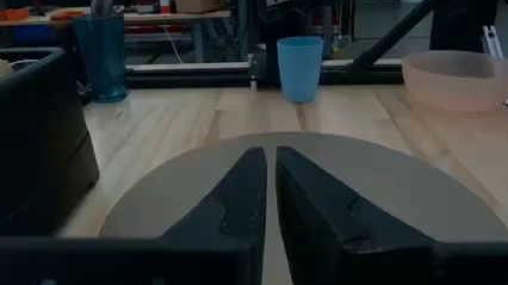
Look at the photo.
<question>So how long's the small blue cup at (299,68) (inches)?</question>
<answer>I'd say 4.8 in.</answer>
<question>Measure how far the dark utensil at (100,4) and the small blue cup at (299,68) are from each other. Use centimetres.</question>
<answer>roughly 39.2 cm</answer>
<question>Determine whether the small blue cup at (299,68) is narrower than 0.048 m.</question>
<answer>No</answer>
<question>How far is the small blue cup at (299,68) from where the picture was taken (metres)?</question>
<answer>It's roughly 0.650 m from the lens.</answer>
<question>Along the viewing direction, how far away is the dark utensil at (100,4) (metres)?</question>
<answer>Its depth is about 0.725 m.</answer>
